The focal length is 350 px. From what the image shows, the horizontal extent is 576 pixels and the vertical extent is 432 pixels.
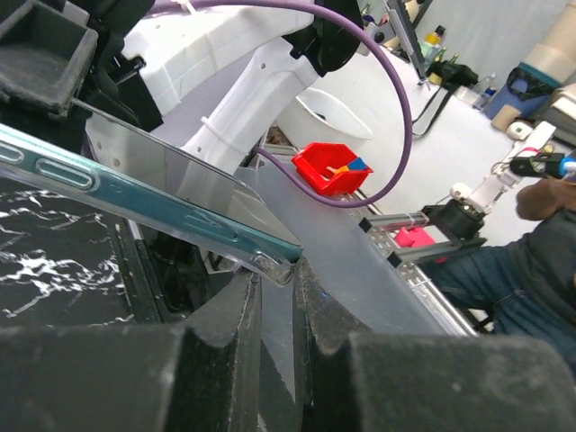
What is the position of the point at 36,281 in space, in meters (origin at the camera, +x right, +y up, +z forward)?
(-0.287, -0.073, 0.408)

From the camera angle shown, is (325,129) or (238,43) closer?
(238,43)

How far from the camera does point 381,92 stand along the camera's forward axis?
2.46 metres

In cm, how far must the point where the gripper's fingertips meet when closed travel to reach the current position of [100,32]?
20.5

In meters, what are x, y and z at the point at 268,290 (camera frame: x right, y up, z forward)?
(-0.020, -0.113, 0.558)

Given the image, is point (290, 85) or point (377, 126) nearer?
point (290, 85)

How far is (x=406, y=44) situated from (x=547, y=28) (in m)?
2.12

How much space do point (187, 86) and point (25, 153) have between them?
233mm

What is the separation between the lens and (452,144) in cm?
219.8

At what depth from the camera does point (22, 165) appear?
9.0 centimetres

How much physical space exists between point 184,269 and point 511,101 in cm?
216.5

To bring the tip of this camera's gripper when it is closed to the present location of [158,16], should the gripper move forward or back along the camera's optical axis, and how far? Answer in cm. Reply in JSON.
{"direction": "forward", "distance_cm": 13.5}

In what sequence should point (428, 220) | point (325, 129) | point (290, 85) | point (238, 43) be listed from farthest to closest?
point (325, 129) → point (428, 220) → point (290, 85) → point (238, 43)

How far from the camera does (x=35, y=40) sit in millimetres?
130

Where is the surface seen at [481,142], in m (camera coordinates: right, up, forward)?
(1.192, 0.453, 2.076)

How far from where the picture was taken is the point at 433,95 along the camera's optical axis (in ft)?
7.36

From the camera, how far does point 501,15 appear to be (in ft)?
7.21

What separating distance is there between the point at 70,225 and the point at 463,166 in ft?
7.26

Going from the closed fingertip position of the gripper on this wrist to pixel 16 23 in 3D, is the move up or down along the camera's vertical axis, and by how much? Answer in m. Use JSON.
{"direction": "up", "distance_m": 0.085}

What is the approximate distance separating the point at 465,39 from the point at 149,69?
106.60 inches

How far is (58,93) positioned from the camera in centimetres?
9.4

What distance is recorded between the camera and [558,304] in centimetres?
82.9

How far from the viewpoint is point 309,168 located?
84.5cm

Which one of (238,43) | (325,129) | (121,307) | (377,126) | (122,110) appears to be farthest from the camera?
(377,126)

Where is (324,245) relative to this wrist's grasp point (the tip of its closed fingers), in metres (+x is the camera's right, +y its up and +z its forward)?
(0.088, -0.035, 0.563)

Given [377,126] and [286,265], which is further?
[377,126]

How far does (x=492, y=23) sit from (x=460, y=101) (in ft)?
1.92
